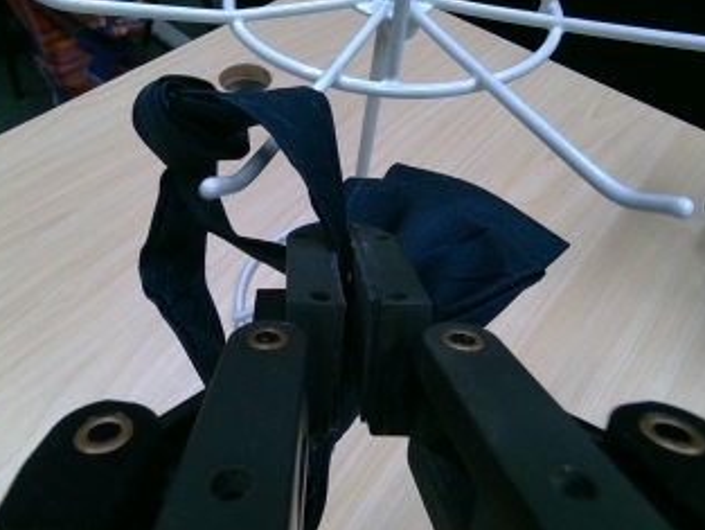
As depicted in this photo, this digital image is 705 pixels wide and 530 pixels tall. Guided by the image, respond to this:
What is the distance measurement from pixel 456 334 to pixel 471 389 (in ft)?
0.046

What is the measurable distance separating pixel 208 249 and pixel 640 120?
41.3 centimetres

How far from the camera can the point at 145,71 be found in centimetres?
44.9

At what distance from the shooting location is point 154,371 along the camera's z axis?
281 mm

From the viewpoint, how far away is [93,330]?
0.953 feet

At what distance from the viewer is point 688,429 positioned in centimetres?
6.5

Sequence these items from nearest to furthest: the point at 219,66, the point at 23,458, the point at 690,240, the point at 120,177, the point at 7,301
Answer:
the point at 23,458 → the point at 7,301 → the point at 120,177 → the point at 690,240 → the point at 219,66

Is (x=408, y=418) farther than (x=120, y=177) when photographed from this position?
No

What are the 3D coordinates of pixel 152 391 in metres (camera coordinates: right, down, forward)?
(-0.117, 0.073, 0.274)

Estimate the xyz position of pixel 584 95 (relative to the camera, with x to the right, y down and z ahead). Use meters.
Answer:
(0.222, -0.163, 0.493)

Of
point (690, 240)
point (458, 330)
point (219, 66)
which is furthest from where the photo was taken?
point (219, 66)

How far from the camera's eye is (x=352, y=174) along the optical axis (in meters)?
0.395

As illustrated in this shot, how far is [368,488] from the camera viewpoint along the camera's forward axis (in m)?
0.261

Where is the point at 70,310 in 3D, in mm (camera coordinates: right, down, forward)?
(-180, 29, 296)

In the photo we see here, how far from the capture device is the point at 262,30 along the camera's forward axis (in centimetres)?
50.4

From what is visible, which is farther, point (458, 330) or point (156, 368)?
point (156, 368)

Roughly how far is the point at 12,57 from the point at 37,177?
1.284m

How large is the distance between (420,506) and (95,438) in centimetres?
23.5

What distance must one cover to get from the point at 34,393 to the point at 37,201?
15.4 centimetres

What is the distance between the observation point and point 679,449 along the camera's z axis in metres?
0.062

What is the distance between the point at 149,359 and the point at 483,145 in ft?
1.048

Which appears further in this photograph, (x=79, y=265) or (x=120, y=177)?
(x=120, y=177)

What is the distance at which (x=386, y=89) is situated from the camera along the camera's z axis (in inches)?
4.38
